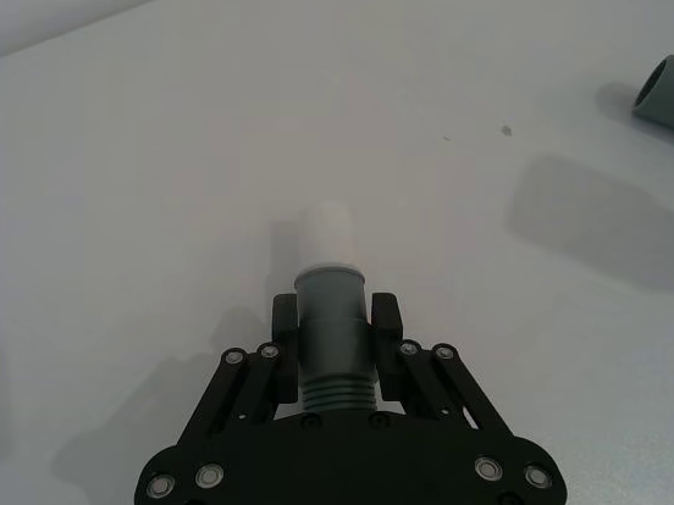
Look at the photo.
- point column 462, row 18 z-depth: 28.2 centimeters.
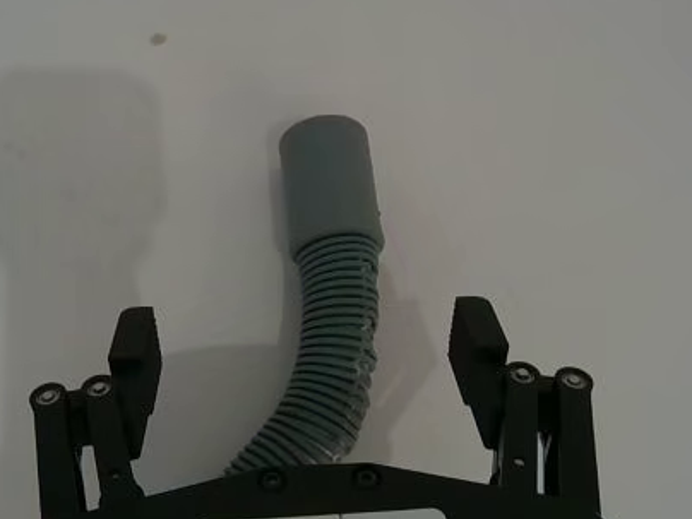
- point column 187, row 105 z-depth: 22.6 centimeters.
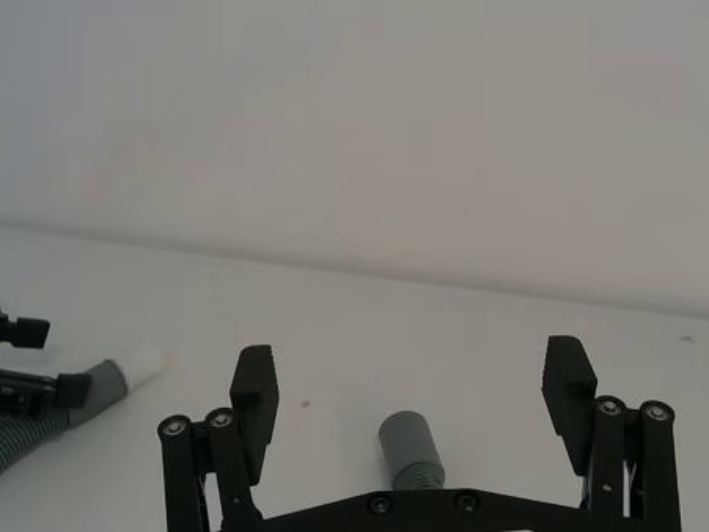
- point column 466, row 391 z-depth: 37.7 centimeters.
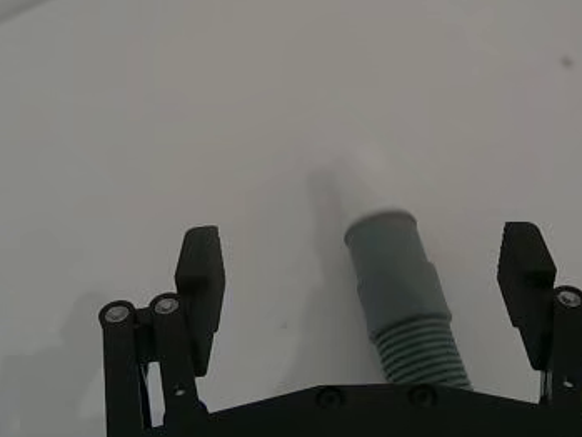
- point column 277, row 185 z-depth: 26.6 centimeters.
